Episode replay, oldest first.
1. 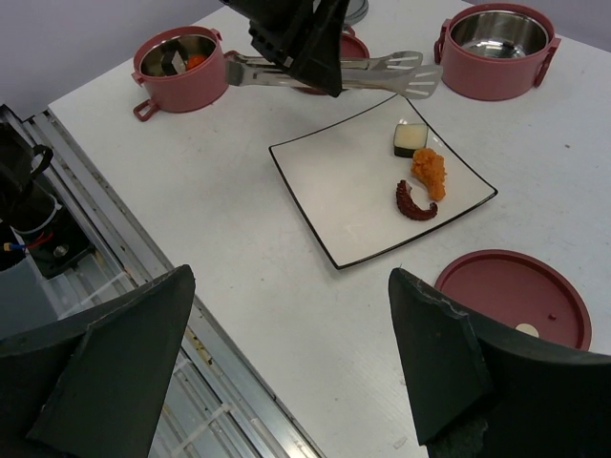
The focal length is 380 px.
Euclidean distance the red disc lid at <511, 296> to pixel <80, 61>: 33 in
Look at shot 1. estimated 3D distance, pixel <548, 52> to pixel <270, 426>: 23 in
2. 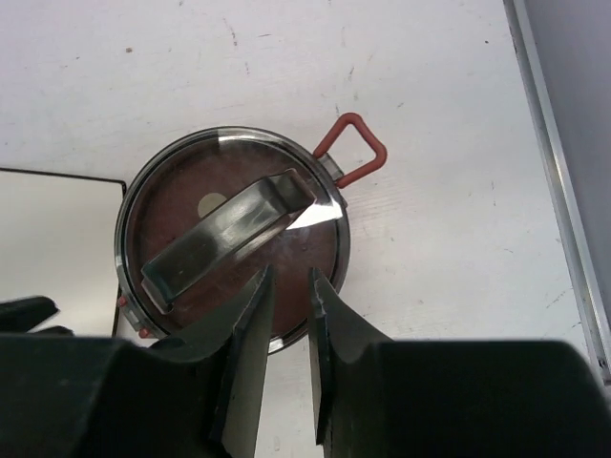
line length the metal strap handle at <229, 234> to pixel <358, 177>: 3 in
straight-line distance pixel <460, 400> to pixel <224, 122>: 15 in
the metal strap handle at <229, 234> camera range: 8 in
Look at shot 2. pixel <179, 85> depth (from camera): 15 in
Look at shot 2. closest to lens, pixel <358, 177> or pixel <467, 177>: pixel <358, 177>
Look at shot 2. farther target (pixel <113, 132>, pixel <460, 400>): pixel <113, 132>
